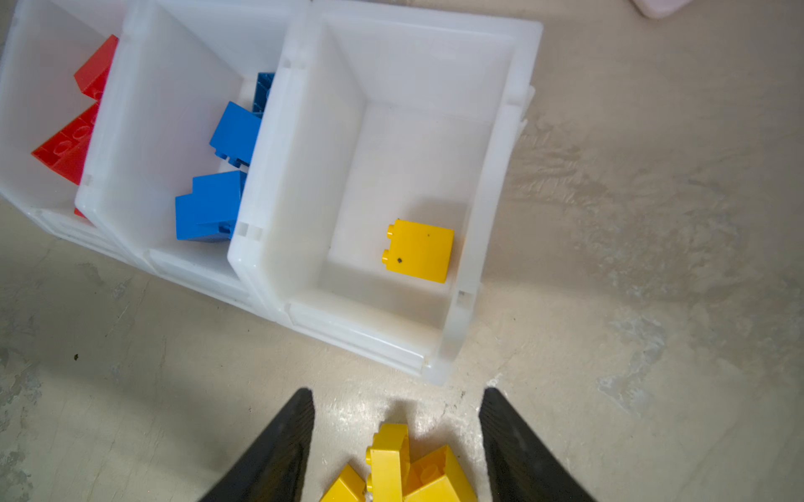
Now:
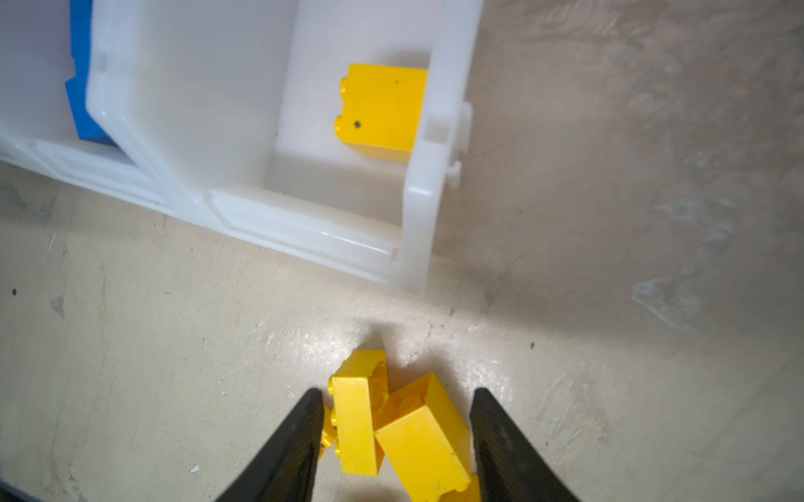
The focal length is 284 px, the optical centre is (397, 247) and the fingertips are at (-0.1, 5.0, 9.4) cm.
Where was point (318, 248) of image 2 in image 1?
[365, 345]
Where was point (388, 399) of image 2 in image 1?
[410, 468]
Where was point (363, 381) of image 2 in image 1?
[396, 454]
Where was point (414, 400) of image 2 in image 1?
[433, 470]
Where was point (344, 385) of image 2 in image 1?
[380, 457]
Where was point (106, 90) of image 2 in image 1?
[244, 247]
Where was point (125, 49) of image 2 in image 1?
[263, 224]
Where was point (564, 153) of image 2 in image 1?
[543, 279]
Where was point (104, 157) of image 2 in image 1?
[204, 267]
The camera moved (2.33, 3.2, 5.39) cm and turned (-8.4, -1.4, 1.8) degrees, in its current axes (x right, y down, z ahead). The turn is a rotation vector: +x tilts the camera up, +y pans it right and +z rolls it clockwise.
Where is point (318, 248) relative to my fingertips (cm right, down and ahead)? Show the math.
In image 1: (365, 345)
Lens distortion: small
Corrected for the turn = (365, 345) rotated by (8.4, 1.4, -1.8) degrees = (375, 301)
Parallax in x = 375 − 318 = 57 px
Pixels from centre = 375 − 397 = -22 px
Depth = (focal length × move right − pixels from centre × move ahead) / parallax = (284 × 2.33 − (-22) × 5.39) / 57 = (661.72 − (-118.58)) / 57 = 780.3 / 57 = 13.7 cm
Right of the camera = (x − centre x) × depth / focal length = (318 − 397) × 13.7 / 284 = -3.8 cm
Down from the camera = (y − centre y) × depth / focal length = (248 − 247) × 13.7 / 284 = 0.0 cm
From the fingertips = (right, down, depth) − fingertips = (-3.8, 0.0, 13.7) − (-0.1, 5.0, 9.4) = (-3.7, -5.0, 4.3) cm
Between the fingers? no
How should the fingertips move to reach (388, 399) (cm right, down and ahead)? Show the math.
In image 1: (410, 468)
Lens distortion: small
Corrected for the turn = (410, 468) rotated by (8.4, 1.4, -1.8) degrees = (421, 407)
Parallax in x = 421 − 388 = 33 px
Pixels from centre = 421 − 397 = 24 px
Depth = (focal length × move right − pixels from centre × move ahead) / parallax = (284 × 2.33 − 24 × 5.39) / 33 = (661.72 − 129.36) / 33 = 532.36 / 33 = 16.1 cm
Right of the camera ≈ -0.5 cm
Down from the camera ≈ 8.1 cm
From the fingertips = (right, down, depth) − fingertips = (-0.5, 8.1, 16.1) − (-0.1, 5.0, 9.4) = (-0.4, 3.1, 6.7) cm
Between the fingers? no
